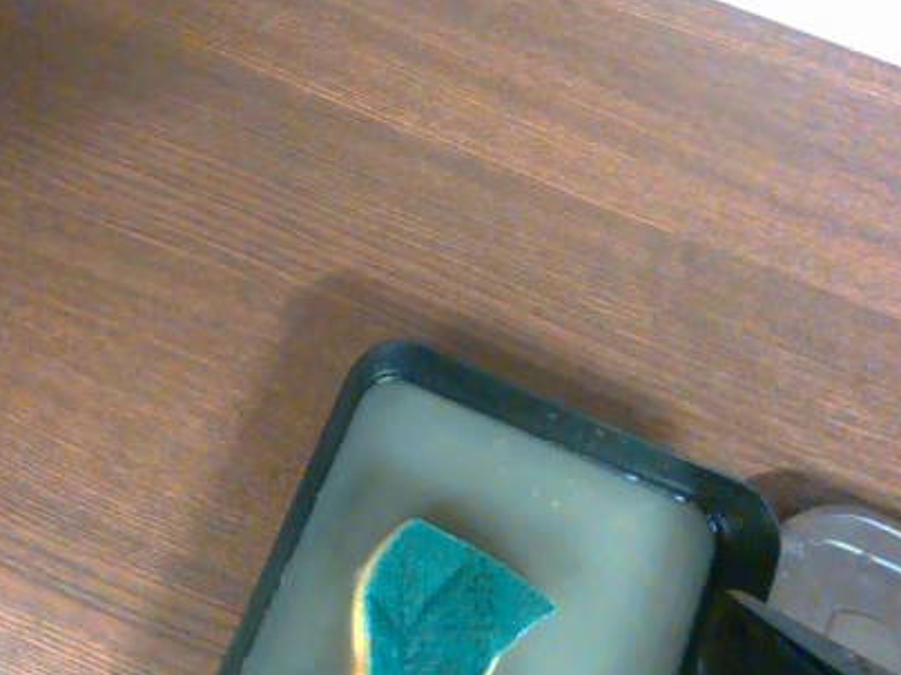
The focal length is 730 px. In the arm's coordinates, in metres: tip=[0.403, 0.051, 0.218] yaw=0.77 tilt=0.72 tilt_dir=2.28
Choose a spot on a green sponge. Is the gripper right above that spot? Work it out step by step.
Green sponge: at (447, 607)
Where the gripper would land: (323, 594)
Gap right in the image ~ 0.048 m
Gap up in the image ~ -0.004 m
Image right, in the arm's axes = (cos(yaw), sin(yaw)) = (cos(0.77), sin(0.77)) = (0.718, 0.696)
Image up, in the arm's axes = (-sin(yaw), cos(yaw)) = (-0.696, 0.718)
Move = gap right * image right + gap up * image up = 0.048 * (0.718, 0.696) + (-0.004) * (-0.696, 0.718) = (0.037, 0.031) m
Target = tip + move = (0.403, 0.051) + (0.037, 0.031) = (0.440, 0.082) m
Length of the move = sqrt(0.037**2 + 0.031**2) = 0.048 m
Lined up (within 0.02 m)? 0.048 >= 0.02, so no
